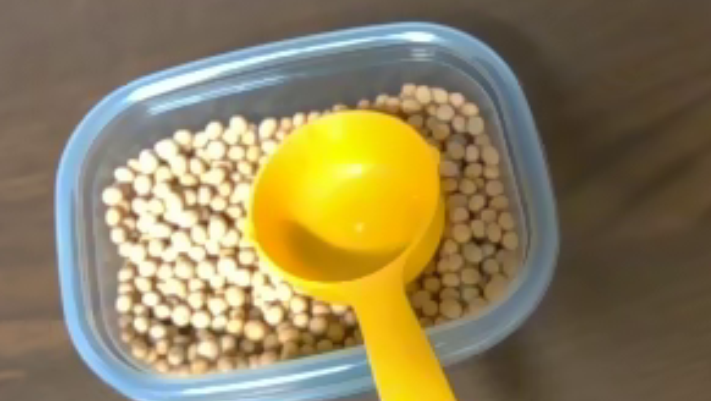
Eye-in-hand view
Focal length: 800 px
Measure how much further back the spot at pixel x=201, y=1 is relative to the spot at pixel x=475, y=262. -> 12.5 cm
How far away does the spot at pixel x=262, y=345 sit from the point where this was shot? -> 27.3 cm
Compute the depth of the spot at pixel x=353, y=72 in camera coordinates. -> 29.0 cm
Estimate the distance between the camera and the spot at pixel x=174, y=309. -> 27.8 cm
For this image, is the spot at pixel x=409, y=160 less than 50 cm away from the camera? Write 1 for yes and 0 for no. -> 1
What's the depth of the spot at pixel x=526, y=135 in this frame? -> 26.2 cm
